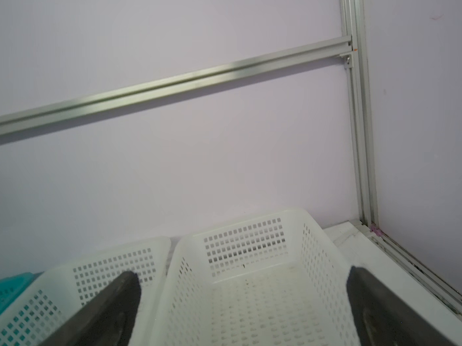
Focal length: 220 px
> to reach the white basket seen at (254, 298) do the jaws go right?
yes
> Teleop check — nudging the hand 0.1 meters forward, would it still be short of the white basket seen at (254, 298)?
yes
